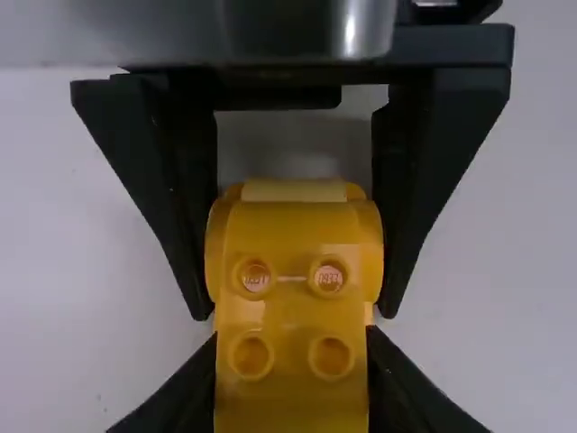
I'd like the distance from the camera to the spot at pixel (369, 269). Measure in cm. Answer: About 9.0 cm
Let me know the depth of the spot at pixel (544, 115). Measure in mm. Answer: About 160 mm
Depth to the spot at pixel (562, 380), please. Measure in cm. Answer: About 12.7 cm
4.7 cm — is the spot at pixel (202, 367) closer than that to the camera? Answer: No
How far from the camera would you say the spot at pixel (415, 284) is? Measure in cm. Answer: About 13.7 cm
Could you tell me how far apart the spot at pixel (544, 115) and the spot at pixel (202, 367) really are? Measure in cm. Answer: About 17.8 cm
